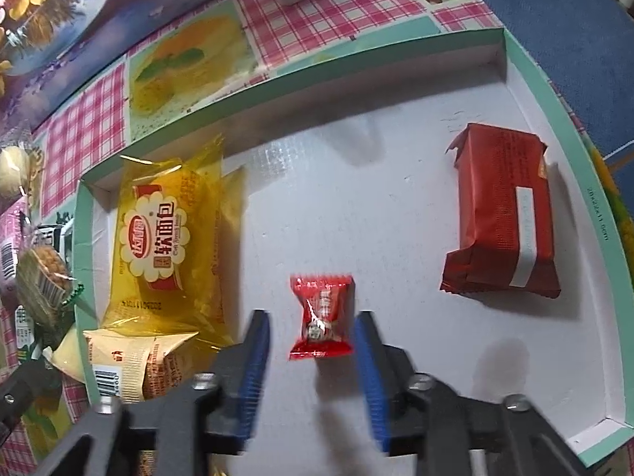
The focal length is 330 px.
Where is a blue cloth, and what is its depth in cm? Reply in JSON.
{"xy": [544, 5], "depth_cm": 16.2}
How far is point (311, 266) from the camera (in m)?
0.163
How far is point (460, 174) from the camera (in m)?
0.146
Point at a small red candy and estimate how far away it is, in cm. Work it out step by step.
Position in the image: (322, 317)
Endpoints: (321, 358), (322, 275)
Apparent size = √((322 - 321)² + (358 - 275)²) = 83 px
Real size ≈ 3.7 cm
Depth = focal length · real size / apparent size = 330 · 3.7 / 83 = 14.7 cm
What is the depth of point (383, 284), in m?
0.153
